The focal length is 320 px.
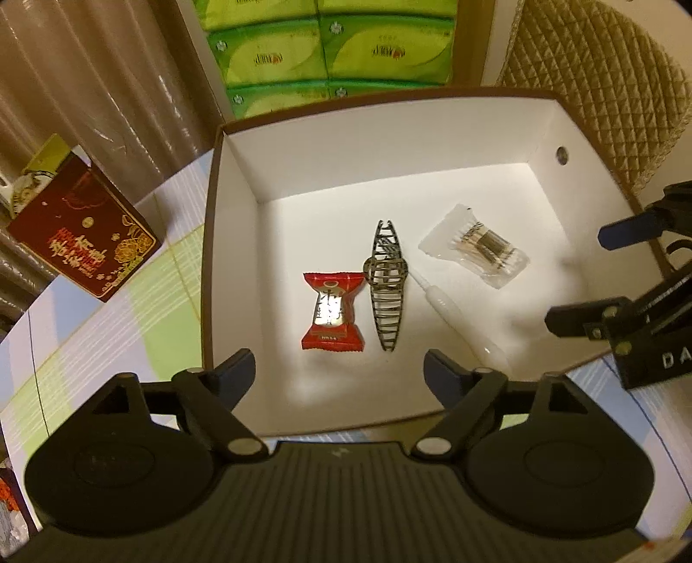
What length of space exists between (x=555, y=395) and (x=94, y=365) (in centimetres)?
41.0

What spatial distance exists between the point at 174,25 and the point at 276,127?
0.99 meters

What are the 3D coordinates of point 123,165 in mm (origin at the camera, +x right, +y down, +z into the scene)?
(-866, -445, 1011)

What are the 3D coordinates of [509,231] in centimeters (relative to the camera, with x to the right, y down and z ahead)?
(17.6, -4.9, 30.5)

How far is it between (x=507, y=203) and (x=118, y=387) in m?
0.37

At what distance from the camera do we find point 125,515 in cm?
3.4

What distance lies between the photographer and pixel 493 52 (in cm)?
59.5

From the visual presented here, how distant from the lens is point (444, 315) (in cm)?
27.5

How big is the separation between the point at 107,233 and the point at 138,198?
1153 mm

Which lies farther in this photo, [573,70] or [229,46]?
[573,70]

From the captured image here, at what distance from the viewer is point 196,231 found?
0.34m

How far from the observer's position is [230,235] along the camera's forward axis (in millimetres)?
238

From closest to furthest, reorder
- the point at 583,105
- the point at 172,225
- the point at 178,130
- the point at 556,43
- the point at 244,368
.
the point at 244,368
the point at 172,225
the point at 556,43
the point at 583,105
the point at 178,130

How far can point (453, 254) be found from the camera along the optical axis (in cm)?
29.2

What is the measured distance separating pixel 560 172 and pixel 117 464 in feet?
1.30

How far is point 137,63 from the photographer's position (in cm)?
74.5

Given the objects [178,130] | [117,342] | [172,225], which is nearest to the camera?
[117,342]

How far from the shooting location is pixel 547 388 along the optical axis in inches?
3.05

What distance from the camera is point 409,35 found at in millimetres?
244

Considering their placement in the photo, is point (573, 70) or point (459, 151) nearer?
point (459, 151)

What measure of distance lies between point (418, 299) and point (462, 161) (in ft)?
0.56

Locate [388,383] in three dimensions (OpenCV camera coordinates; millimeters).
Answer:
(39, 88, 256)

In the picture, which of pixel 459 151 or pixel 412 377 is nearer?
pixel 412 377
